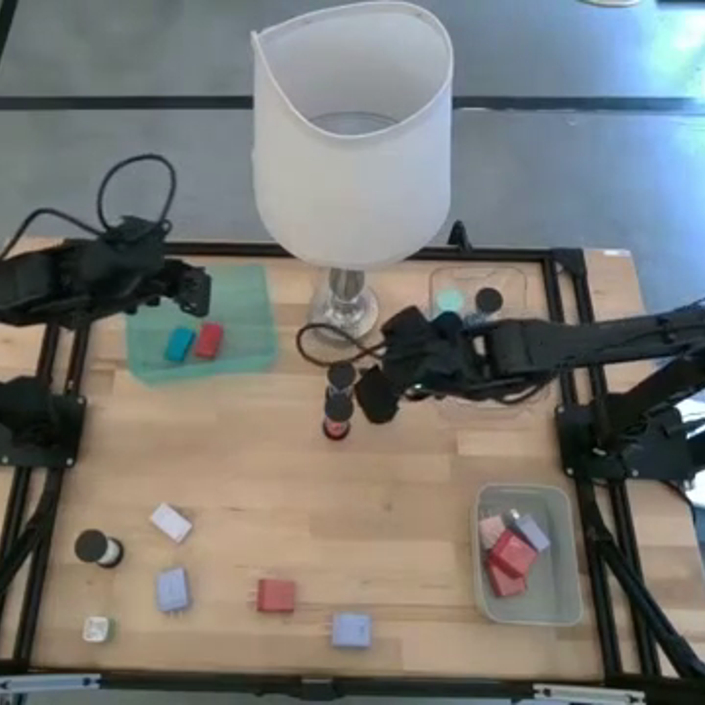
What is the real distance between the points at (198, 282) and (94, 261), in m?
0.135
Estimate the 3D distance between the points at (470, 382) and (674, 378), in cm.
29.1
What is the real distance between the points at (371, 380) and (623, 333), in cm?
29.0
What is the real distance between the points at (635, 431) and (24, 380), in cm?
88.4
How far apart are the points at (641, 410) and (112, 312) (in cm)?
70.1
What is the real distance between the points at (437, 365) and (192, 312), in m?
0.311
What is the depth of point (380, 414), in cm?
79.0
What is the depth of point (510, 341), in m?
0.669
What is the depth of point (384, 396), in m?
0.790
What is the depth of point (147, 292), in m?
0.780
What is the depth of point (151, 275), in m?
0.785
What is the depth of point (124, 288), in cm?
69.9
